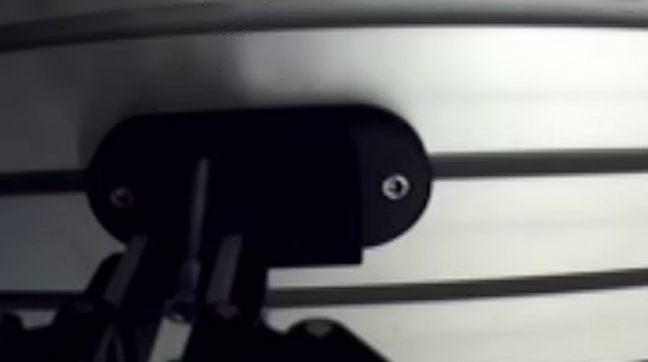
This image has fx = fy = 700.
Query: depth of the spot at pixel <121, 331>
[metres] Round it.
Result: I'd estimate 0.14 m.
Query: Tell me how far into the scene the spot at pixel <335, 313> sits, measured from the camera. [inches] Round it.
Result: The depth is 10 in.
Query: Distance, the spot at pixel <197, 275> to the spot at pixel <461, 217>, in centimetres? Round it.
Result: Estimated: 9 cm.
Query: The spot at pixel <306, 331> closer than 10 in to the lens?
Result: Yes.
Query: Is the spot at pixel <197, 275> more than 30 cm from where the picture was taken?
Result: No.
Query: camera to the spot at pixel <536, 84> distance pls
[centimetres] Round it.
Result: Depth: 20 cm.
